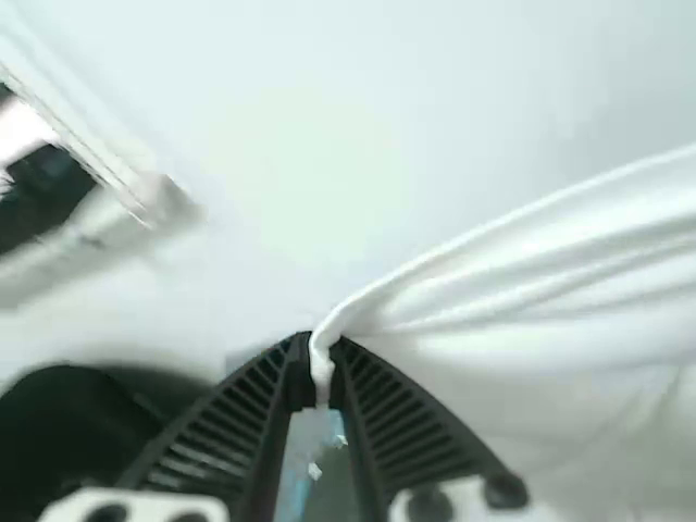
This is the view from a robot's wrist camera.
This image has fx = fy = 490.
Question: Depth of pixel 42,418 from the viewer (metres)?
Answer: 0.770

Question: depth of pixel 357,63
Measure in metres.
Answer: 0.428

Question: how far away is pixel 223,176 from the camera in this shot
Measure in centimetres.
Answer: 53.8

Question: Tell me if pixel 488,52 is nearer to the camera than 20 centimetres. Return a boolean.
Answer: False

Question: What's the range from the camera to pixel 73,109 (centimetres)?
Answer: 53.4

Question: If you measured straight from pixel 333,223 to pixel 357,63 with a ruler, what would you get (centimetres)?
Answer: 18.5

